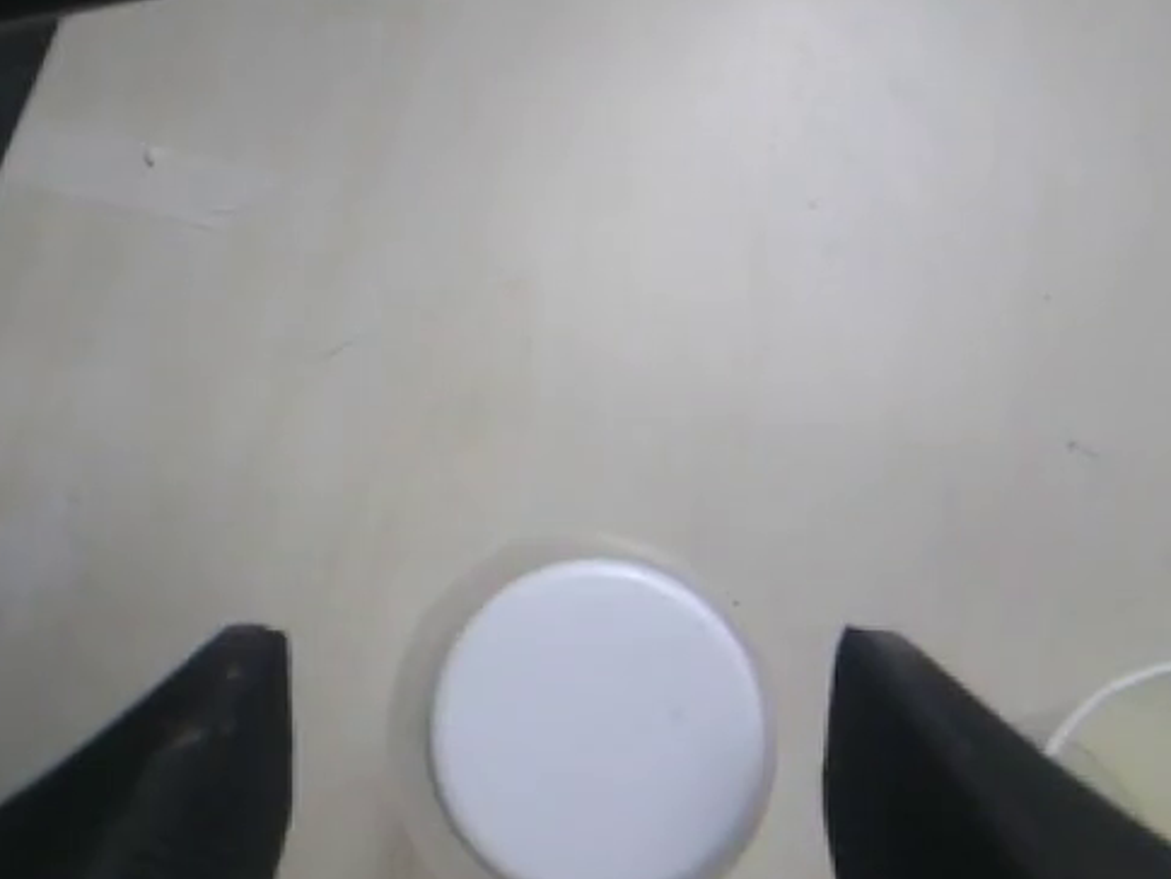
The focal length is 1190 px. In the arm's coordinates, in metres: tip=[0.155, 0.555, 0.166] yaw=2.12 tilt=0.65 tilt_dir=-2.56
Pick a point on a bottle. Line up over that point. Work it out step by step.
Bottle: at (602, 728)
Going straight down, the gripper lands at: (566, 716)
Offset right in the image ≈ 0.005 m
Offset up in the image ≈ -0.002 m
Image right, in the arm's axes = (cos(yaw), sin(yaw)) = (cos(2.12), sin(2.12)) = (-0.522, 0.853)
Image up, in the arm's axes = (-sin(yaw), cos(yaw)) = (-0.853, -0.522)
Move = offset right × image right + offset up × image up = 0.005 × (-0.522, 0.853) + (-0.002) × (-0.853, -0.522) = (-0.001, 0.005) m
New position = tip + move = (0.155, 0.555) + (-0.001, 0.005) = (0.154, 0.560) m
Distance to move = √((-0.001)² + 0.005²) = 0.005 m
Lined up already (within 0.02 m)? 0.005 < 0.02, so yes
